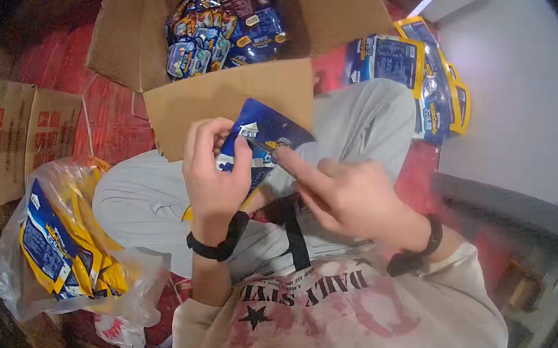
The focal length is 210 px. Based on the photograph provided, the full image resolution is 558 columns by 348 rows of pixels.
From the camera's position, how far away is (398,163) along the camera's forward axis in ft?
1.28

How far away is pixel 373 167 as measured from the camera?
0.22 metres

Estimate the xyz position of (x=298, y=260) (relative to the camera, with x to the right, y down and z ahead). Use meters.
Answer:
(0.039, 0.173, 0.401)

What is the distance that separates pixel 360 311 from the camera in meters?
0.22

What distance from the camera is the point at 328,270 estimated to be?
31.6cm

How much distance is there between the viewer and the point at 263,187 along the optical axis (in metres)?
0.47

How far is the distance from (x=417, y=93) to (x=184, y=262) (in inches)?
27.80

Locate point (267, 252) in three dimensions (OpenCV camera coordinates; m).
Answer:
(-0.025, 0.169, 0.437)

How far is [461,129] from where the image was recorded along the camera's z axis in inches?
19.33

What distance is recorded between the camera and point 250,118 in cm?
27.2

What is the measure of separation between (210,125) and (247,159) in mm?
61

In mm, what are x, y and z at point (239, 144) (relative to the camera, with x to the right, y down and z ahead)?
(-48, -37, 259)

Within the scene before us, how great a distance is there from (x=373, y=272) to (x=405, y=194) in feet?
1.65

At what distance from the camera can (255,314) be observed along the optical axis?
251 millimetres

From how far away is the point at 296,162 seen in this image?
0.790ft
